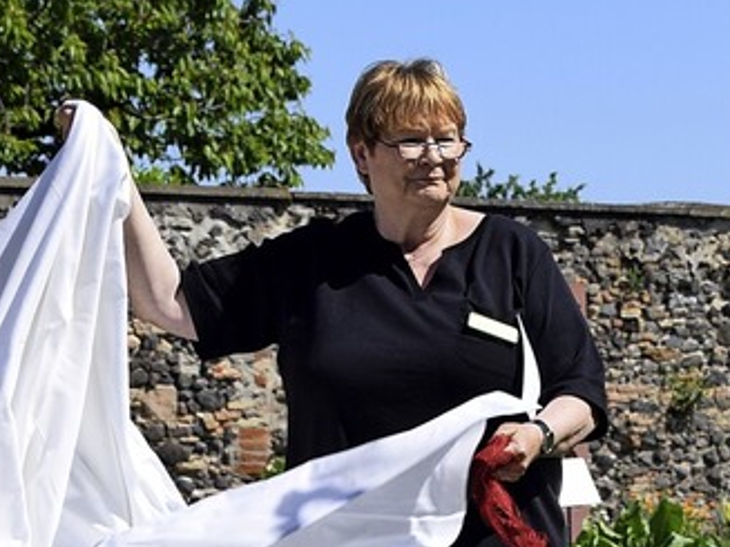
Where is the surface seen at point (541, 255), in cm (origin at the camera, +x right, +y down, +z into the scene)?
(35, -4, 464)

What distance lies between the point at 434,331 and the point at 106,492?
2.59ft

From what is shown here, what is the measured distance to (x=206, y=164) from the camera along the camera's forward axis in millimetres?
25929

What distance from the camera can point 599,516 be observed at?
17779 mm

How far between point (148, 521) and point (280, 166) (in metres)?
21.8

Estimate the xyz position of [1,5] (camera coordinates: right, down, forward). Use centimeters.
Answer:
(-374, -276, 2405)

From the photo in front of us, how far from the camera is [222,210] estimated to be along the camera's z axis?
16688mm

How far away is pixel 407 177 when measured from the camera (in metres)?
4.52

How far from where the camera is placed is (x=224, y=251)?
16.5 metres

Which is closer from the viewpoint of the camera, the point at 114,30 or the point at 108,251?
the point at 108,251

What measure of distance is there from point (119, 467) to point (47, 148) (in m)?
21.1

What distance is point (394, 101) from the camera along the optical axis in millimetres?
4500

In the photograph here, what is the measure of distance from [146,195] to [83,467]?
11592mm

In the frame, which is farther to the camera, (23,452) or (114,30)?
(114,30)

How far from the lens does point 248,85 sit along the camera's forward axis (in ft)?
85.4

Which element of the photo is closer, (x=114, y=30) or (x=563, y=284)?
(x=563, y=284)

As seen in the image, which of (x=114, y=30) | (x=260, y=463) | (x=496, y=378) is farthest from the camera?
(x=114, y=30)

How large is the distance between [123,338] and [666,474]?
1396 cm

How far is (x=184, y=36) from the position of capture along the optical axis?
26071mm

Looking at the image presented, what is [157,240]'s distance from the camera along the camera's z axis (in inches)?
194

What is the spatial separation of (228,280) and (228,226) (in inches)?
472

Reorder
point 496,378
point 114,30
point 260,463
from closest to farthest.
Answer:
point 496,378
point 260,463
point 114,30

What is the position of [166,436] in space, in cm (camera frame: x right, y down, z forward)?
(-140, 115, 1648)
